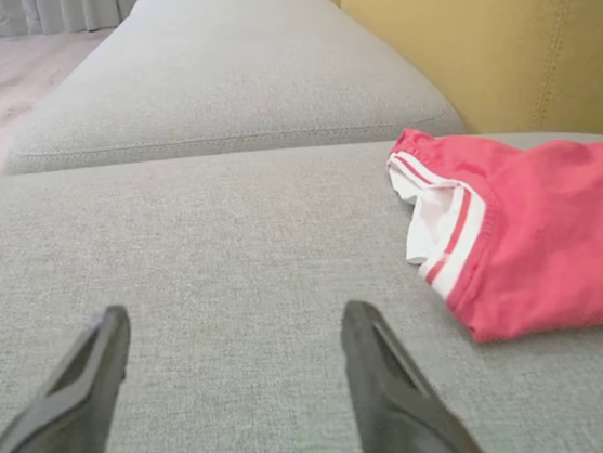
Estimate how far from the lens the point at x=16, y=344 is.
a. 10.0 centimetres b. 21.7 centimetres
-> b
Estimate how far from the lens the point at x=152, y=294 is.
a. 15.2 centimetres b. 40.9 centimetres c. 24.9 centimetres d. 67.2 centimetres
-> c
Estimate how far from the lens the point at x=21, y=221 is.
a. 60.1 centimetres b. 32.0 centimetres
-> b
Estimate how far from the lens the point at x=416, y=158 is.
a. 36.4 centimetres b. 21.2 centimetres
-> a
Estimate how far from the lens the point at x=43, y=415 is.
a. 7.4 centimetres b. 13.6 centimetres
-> a
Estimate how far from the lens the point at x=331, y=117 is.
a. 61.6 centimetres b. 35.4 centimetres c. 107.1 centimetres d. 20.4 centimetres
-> a
